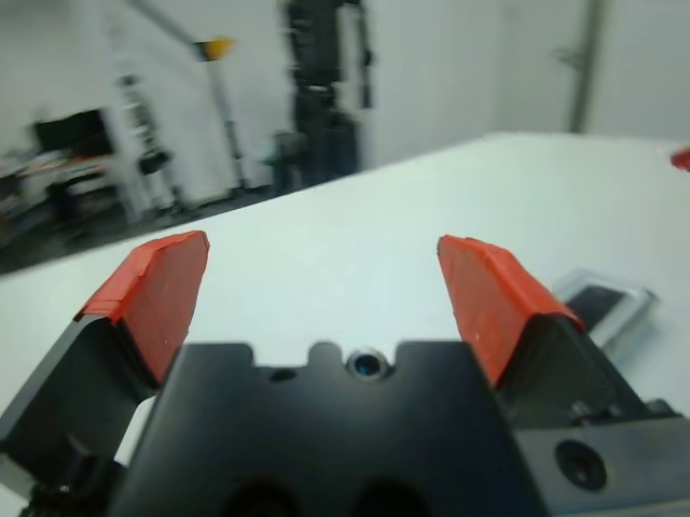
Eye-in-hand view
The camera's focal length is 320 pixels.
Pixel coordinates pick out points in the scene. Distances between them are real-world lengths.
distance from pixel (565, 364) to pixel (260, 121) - 285 centimeters
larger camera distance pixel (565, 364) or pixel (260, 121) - Pixel (260, 121)
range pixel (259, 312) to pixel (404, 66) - 245 centimeters
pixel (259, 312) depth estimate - 30 centimeters
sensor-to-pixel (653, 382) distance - 18 centimeters
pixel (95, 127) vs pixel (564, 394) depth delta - 239 centimeters
